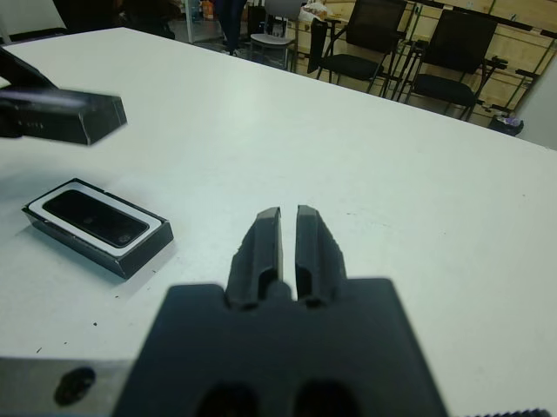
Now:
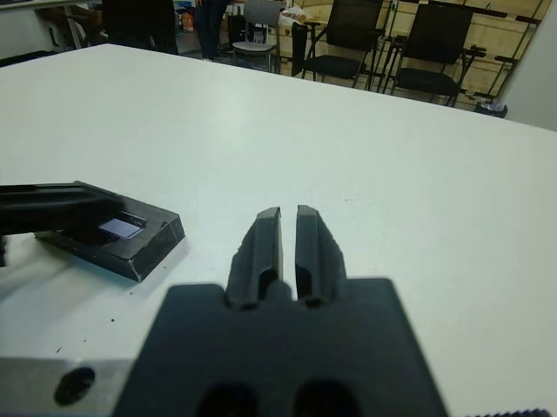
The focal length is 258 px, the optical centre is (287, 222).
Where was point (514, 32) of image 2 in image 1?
[538, 46]
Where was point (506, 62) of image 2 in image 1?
[527, 76]
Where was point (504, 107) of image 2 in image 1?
[520, 122]
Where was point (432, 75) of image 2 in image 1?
[450, 83]
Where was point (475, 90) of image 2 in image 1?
[492, 103]
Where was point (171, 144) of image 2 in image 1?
[175, 139]
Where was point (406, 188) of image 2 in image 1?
[409, 205]
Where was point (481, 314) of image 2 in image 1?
[472, 345]
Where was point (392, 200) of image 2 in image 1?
[394, 216]
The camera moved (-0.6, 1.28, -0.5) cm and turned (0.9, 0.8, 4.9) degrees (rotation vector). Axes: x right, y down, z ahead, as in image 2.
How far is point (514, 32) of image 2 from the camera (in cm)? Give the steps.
In image 1: (538, 46)
Lens distortion: too large to triangulate
Depth by eye ≈ 187.6 cm
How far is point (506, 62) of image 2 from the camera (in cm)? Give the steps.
In image 1: (527, 76)
Lens distortion: too large to triangulate
Depth by eye ≈ 201.0 cm
